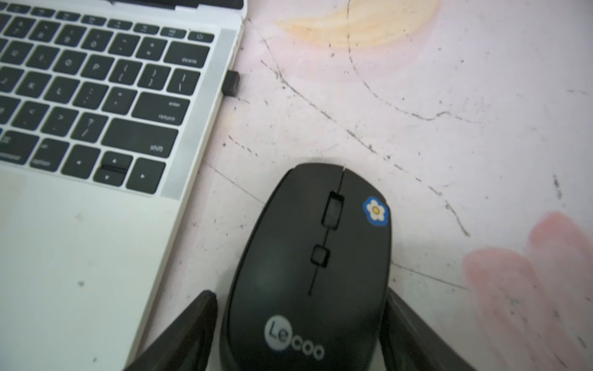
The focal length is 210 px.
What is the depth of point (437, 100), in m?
0.127
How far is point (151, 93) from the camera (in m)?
0.121
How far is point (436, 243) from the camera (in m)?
0.104
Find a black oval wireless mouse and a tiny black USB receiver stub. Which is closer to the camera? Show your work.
Black oval wireless mouse: at (314, 244), depth ≈ 8.3 cm
Tiny black USB receiver stub: at (231, 83), depth ≈ 12.3 cm
Depths: 8.3 < 12.3
Closer to the camera: black oval wireless mouse
